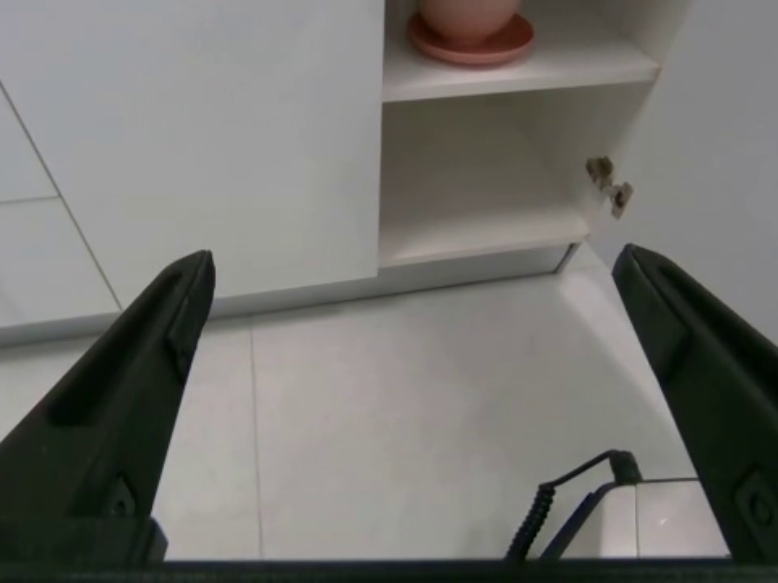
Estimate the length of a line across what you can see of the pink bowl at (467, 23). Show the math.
True span ≈ 10.2 cm
Endpoints: (427, 23), (506, 23)
Span in the image = 506 - 427 = 79 px
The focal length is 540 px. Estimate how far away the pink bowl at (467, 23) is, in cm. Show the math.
Depth = focal length × true span / span in the image = 540 × 10.2 / 79 = 69.7 cm
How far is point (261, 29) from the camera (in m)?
0.549
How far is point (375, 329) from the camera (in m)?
0.906
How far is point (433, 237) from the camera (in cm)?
88.1
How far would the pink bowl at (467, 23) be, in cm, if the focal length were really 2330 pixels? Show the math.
Depth = focal length × true span / span in the image = 2330 × 10.2 / 79 = 300.8 cm
